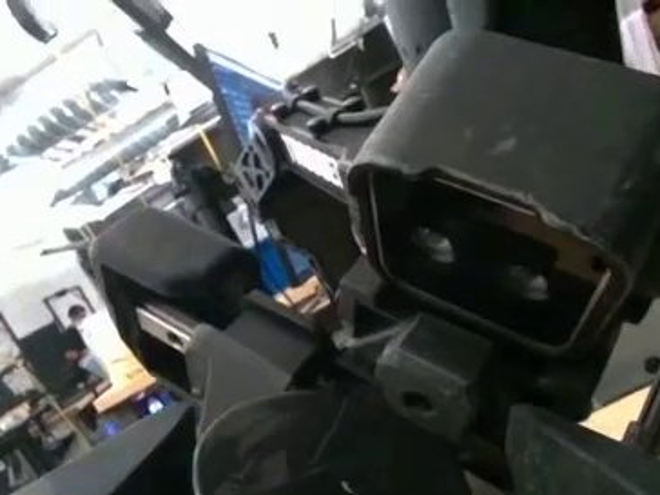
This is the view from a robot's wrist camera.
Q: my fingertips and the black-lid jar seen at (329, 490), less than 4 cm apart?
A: Yep
